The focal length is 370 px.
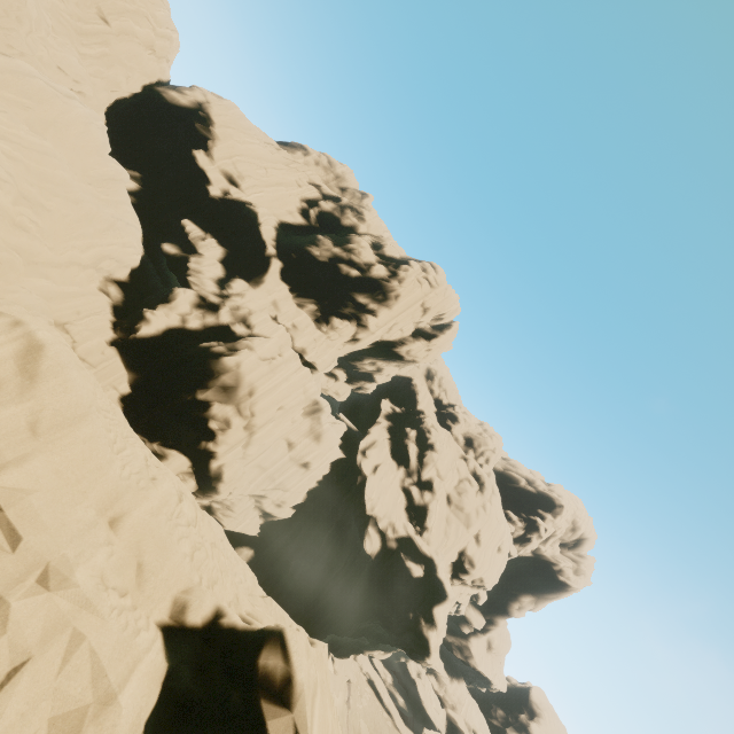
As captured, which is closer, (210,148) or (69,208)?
(69,208)

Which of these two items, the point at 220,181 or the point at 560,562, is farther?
the point at 560,562

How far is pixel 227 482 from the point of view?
100 feet

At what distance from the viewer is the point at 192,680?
5469 mm

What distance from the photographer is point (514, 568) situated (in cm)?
6850

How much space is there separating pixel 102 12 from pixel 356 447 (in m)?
49.5

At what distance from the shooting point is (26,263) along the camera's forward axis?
2319 cm

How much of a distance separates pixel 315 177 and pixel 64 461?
50450mm

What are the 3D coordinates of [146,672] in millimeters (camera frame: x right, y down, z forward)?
(-3088, 4275, 5133)

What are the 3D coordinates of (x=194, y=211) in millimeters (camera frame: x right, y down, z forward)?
(-17225, -15508, 36625)

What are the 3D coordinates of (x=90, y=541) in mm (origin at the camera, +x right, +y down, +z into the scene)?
(-4195, 2649, 5559)

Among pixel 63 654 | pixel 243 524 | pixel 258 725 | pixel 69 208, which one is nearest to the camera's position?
pixel 63 654

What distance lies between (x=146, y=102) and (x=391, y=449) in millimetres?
47322

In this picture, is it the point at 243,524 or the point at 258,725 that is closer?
the point at 258,725

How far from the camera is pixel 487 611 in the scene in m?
72.6

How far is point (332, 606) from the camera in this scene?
3541 cm

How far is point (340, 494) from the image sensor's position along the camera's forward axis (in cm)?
4078

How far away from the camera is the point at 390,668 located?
63344mm

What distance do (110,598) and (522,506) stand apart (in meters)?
70.3

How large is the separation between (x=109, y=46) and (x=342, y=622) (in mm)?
58050

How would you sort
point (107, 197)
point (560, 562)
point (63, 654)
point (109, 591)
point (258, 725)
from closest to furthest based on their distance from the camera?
point (63, 654) < point (258, 725) < point (109, 591) < point (107, 197) < point (560, 562)

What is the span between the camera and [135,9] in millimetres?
34469

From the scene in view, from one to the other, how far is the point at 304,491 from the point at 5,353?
3362 centimetres
